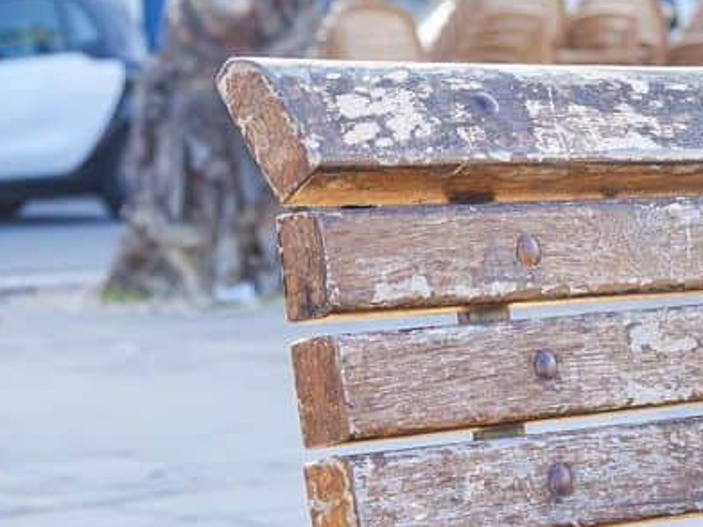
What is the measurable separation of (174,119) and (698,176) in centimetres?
1029

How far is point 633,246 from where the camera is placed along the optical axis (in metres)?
3.02

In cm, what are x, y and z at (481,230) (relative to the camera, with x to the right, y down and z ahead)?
(13, -3, 291)

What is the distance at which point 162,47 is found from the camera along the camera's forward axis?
1386 centimetres

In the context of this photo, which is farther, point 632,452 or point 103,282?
point 103,282

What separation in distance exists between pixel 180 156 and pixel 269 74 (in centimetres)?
1049

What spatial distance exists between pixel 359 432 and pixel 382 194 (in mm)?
258

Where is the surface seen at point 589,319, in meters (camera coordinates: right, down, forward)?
(0.25, 0.06, 2.97)

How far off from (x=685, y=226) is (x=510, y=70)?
276mm

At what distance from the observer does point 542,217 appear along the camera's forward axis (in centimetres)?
296

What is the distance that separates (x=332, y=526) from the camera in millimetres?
2809

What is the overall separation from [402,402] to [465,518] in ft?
0.48

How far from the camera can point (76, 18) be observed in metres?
21.2

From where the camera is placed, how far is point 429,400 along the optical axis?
2856 mm

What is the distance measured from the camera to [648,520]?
3016 mm

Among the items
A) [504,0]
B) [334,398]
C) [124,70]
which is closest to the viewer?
[334,398]

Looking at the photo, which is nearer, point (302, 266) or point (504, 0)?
point (302, 266)

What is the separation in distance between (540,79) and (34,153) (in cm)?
1798

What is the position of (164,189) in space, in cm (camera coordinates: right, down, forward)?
(-88, -35, 1336)

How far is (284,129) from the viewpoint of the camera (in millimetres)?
2767

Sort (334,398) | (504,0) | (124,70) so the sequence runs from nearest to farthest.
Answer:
(334,398) < (504,0) < (124,70)

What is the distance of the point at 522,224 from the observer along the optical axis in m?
2.94
